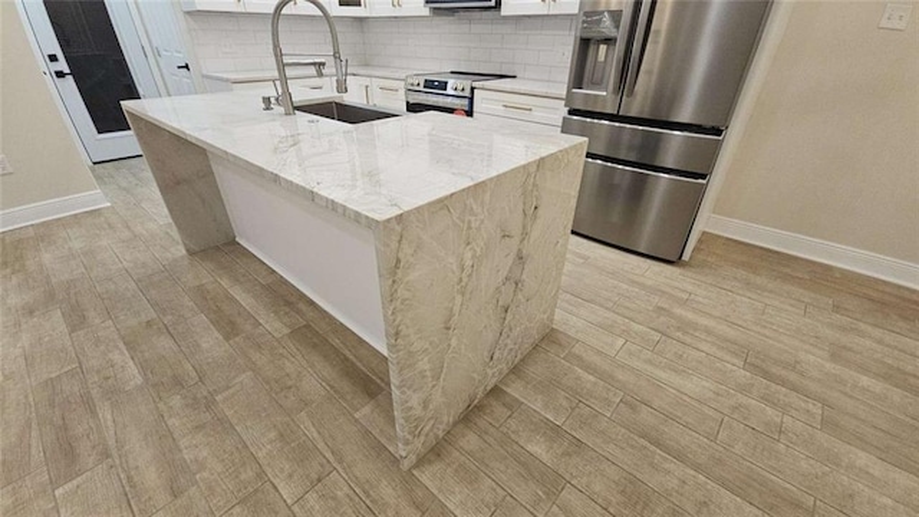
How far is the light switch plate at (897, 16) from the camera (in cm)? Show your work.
Endpoints: (878, 27), (911, 4)
Real size ≈ 19.8 cm
Apparent size = √((911 − 878)² + (27 − 4)²) = 40 px
Focal length ≈ 380 px
Depth = focal length × real size / apparent size = 380 × 19.8 / 40 = 188.1 cm
